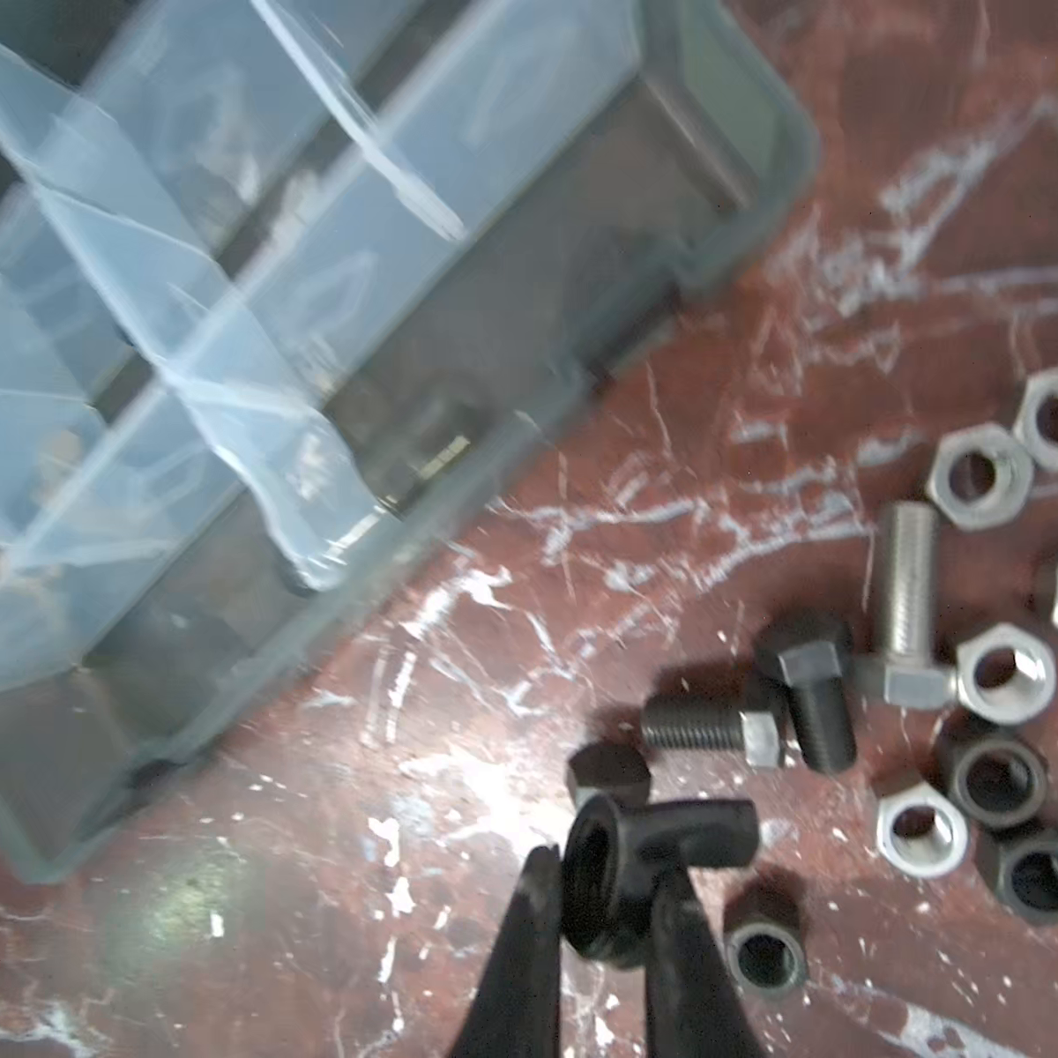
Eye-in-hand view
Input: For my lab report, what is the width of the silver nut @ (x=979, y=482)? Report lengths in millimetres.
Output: About 27 mm.
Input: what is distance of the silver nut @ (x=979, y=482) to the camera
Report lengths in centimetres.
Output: About 16.7 cm.
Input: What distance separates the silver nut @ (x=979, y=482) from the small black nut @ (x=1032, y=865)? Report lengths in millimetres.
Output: About 100 mm.
